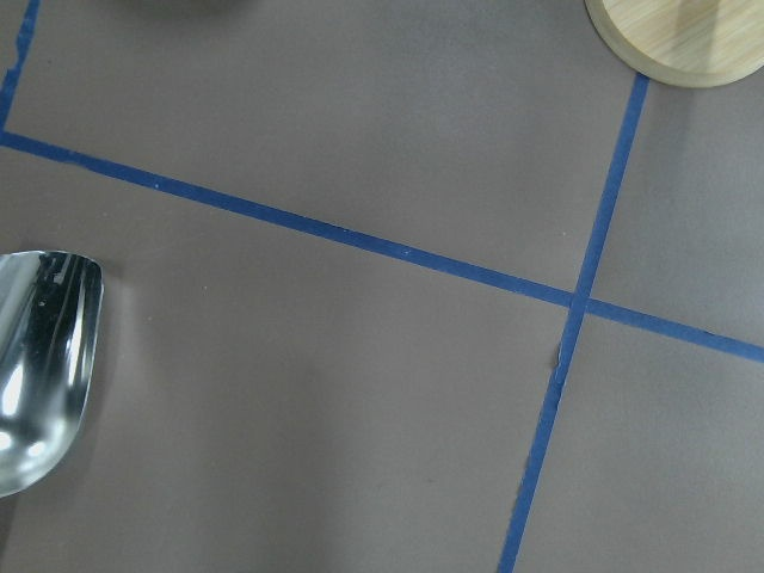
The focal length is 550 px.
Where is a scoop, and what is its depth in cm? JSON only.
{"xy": [51, 289], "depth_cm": 34.5}
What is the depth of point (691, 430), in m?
0.36
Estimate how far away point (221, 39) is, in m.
0.36
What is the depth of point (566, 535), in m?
0.36
